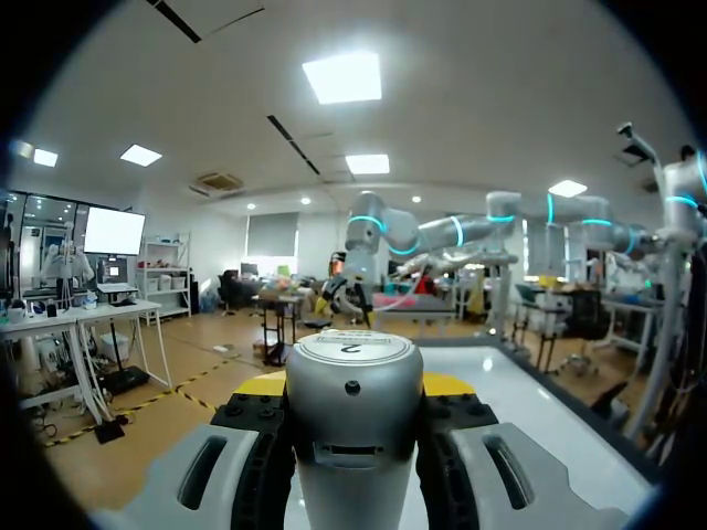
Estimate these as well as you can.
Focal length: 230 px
Could you estimate how much farther pixel (518, 305) is from the camera than pixel (386, 301)? Answer in a sentence.

From the viewpoint, pixel (518, 305) is farther than pixel (386, 301) by approximately 0.42 meters.

Could you estimate how much farther pixel (305, 272) is from the camera than pixel (169, 339)? Answer in a sentence.

From the viewpoint, pixel (305, 272) is farther than pixel (169, 339) by approximately 2.72 meters.

Give me the depth of pixel (220, 295). Answer in a sentence.

From the lens, pixel (220, 295) is about 4.67 meters away.

Pixel (169, 339) and pixel (320, 256): distance? Answer in a sentence.

distance from pixel (169, 339) to pixel (320, 256) is roughly 3.50 meters

